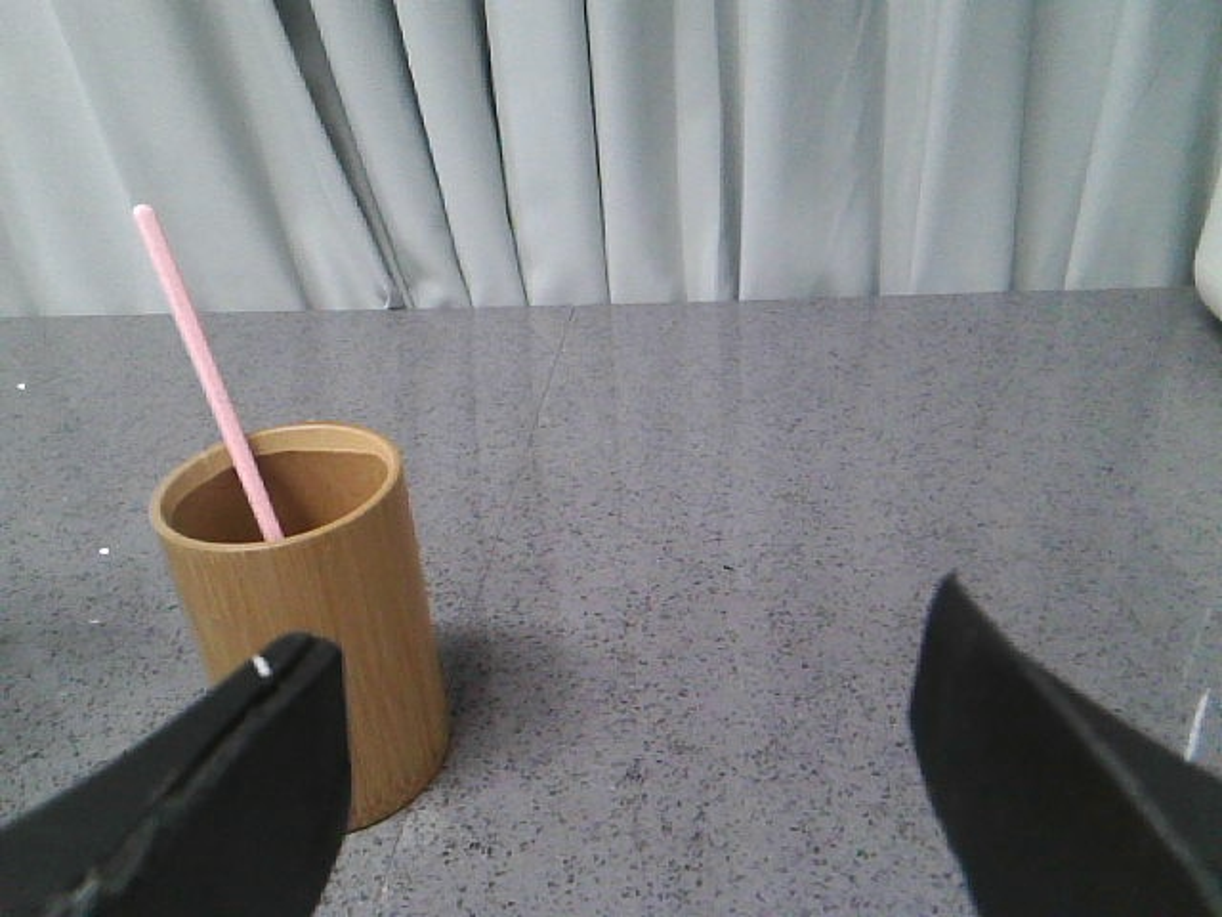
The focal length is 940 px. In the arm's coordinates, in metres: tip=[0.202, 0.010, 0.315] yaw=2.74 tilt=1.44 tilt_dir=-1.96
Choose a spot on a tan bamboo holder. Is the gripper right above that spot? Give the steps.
Tan bamboo holder: pixel (314, 602)
Going straight down, the gripper lands: below the image
Gap right in the image: about -0.106 m
Gap up in the image: about 0.152 m
Image right, in the arm's axes = (cos(yaw), sin(yaw)) = (cos(2.74), sin(2.74)) = (-0.920, 0.391)
Image up, in the arm's axes = (-sin(yaw), cos(yaw)) = (-0.391, -0.920)
Move = gap right * image right + gap up * image up = -0.106 * (-0.920, 0.391) + 0.152 * (-0.391, -0.920) = (0.038, -0.181) m
Goal = tip + move = (0.202, 0.010) + (0.038, -0.181) = (0.240, -0.171) m
Length of the move = sqrt(0.038^2 + (-0.181)^2) = 0.185 m
Lined up (within 0.02 m)? 0.185 >= 0.02, so no
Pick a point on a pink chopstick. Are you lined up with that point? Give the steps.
Pink chopstick: pixel (207, 371)
Going straight down, the gripper lands: below the image
Gap right in the image: about -0.152 m
Gap up in the image: about 0.225 m
Image right, in the arm's axes = (cos(yaw), sin(yaw)) = (cos(2.74), sin(2.74)) = (-0.920, 0.391)
Image up, in the arm's axes = (-sin(yaw), cos(yaw)) = (-0.391, -0.920)
Move = gap right * image right + gap up * image up = -0.152 * (-0.920, 0.391) + 0.225 * (-0.391, -0.920) = (0.052, -0.266) m
Goal = tip + move = (0.202, 0.010) + (0.052, -0.266) = (0.254, -0.256) m
Length of the move = sqrt(0.052^2 + (-0.266)^2) = 0.271 m
Lined up (within 0.02 m)? 0.271 >= 0.02, so no
